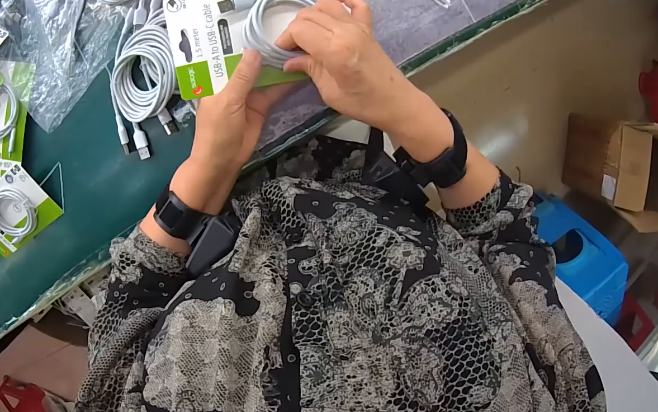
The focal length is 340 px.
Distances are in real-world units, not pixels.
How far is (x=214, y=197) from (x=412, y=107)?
0.669 ft

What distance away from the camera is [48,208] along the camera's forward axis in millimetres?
345

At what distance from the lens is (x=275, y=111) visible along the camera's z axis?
357 millimetres

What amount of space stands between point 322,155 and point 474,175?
0.660ft

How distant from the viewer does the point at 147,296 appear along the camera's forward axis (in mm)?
305

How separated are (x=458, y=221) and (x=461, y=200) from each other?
3.2 cm

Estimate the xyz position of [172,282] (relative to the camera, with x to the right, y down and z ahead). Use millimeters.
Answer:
(-160, 81, 324)

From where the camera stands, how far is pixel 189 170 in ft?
0.968

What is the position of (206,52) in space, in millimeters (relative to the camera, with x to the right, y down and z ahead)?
(-103, -138, 270)

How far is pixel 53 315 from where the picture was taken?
0.785 m

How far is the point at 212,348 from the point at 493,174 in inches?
11.42

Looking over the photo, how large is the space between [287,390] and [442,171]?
0.221 m

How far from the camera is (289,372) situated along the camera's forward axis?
0.618 feet

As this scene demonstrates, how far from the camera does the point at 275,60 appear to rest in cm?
28.3

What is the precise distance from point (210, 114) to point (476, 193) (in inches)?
10.05

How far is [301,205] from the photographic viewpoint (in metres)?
0.310

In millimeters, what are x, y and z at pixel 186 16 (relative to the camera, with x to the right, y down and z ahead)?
(-118, -170, 252)

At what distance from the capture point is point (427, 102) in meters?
0.282
